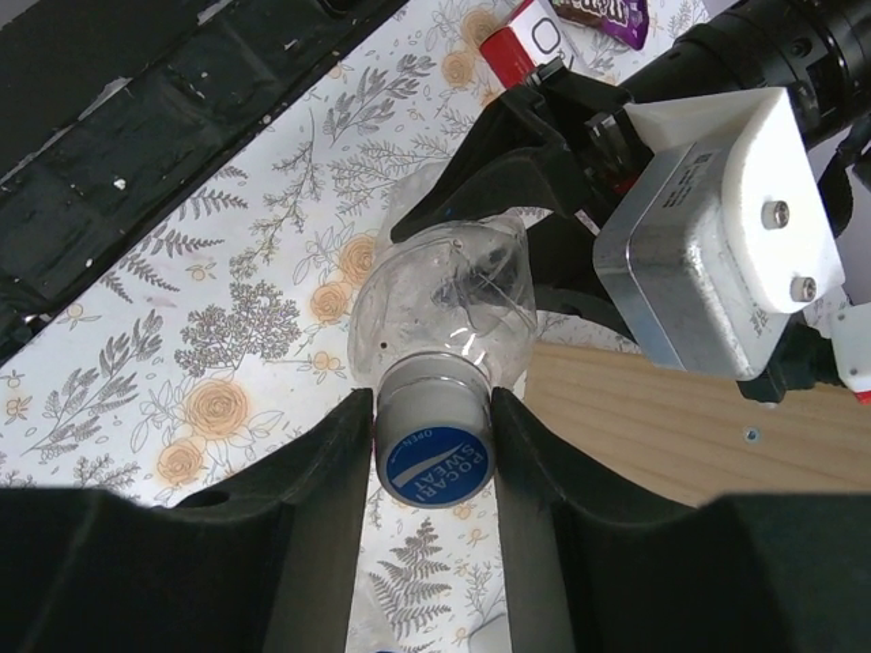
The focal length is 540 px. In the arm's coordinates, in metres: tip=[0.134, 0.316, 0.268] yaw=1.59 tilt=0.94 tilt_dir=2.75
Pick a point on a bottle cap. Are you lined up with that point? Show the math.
Bottle cap: pixel (434, 449)
Going straight down, the gripper lands at: (431, 401)
Error right in the image ≈ -0.010 m
Error up in the image ≈ -0.008 m
Image right, in the arm's axes = (cos(yaw), sin(yaw)) = (cos(1.59), sin(1.59)) = (-0.019, 1.000)
Image up, in the arm's axes = (-sin(yaw), cos(yaw)) = (-1.000, -0.019)
Move = error right × image right + error up × image up = -0.010 × (-0.019, 1.000) + (-0.008) × (-1.000, -0.019) = (0.008, -0.010) m
Target = tip + move = (0.134, 0.316) + (0.008, -0.010) = (0.142, 0.306) m
Distance to move = √(0.008² + (-0.010)²) = 0.013 m
Lined up (within 0.02 m)? 0.013 < 0.02, so yes
